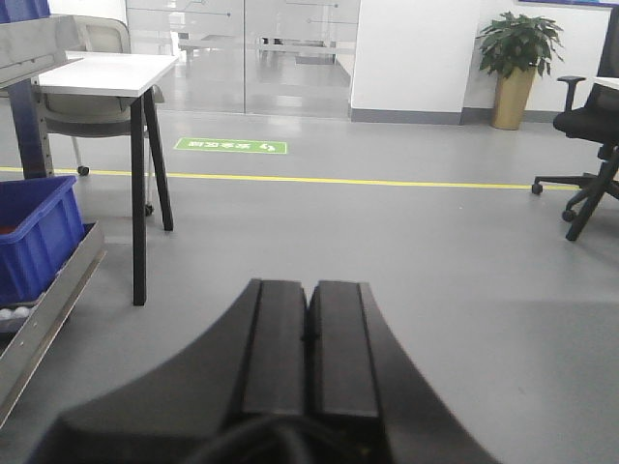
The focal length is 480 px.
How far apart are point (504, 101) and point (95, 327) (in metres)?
3.627

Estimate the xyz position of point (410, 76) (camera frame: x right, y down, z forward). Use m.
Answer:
(0.899, -1.094, 3.951)

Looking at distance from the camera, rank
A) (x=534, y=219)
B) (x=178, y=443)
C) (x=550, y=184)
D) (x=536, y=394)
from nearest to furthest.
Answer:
1. (x=178, y=443)
2. (x=536, y=394)
3. (x=534, y=219)
4. (x=550, y=184)

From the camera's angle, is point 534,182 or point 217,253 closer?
point 217,253

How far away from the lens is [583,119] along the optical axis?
2.374 meters

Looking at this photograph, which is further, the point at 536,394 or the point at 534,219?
the point at 534,219

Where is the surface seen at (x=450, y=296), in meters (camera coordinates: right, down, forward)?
(0.547, 0.317, 1.765)

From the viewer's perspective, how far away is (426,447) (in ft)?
0.221

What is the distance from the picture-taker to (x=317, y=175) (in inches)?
112.33

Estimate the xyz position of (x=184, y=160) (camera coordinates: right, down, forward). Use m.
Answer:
(-0.723, -0.304, 2.970)

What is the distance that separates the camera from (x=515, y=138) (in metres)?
3.859

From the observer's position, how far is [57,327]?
1351 millimetres

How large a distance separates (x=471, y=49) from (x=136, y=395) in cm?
429.7

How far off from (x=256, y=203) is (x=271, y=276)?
69.0 cm

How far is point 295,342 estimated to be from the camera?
0.092 metres

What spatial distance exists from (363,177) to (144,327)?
5.454 feet

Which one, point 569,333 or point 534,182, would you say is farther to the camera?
point 534,182

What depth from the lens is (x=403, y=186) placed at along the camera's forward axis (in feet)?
9.050

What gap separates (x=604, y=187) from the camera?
2.120 metres

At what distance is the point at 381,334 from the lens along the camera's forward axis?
0.098 meters

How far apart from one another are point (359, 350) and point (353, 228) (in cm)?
215.2

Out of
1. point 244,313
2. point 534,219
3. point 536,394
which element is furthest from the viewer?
point 534,219

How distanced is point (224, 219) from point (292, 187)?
1.816 ft
